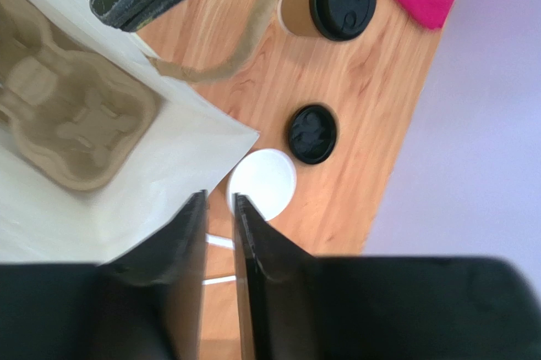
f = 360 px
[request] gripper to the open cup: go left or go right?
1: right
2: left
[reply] 1
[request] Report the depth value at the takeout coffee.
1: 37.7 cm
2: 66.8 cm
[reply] 1
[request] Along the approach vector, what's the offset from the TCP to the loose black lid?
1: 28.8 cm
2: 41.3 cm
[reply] 1
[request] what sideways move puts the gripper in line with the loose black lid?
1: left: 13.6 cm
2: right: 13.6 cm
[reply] 2
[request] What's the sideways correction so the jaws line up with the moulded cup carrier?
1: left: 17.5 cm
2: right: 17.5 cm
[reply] 1
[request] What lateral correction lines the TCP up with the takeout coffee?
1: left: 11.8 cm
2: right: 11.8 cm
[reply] 2
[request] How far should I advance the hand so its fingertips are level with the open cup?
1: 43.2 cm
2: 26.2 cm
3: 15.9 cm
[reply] 3
